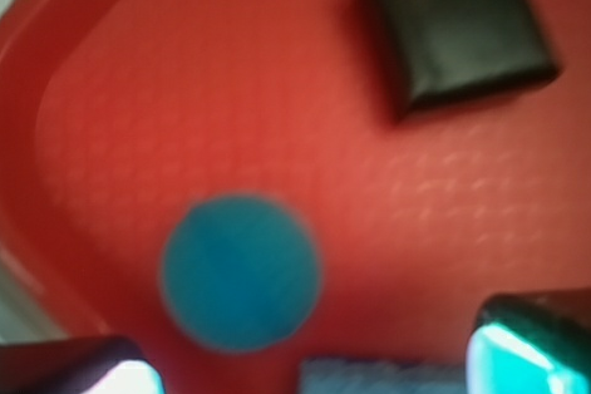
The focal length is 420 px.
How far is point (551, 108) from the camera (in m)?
0.123
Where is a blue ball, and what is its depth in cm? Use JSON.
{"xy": [240, 270], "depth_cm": 12.1}
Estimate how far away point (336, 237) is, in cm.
12.3
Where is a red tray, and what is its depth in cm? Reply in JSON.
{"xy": [183, 60], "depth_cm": 12.7}
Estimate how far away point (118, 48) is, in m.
0.128
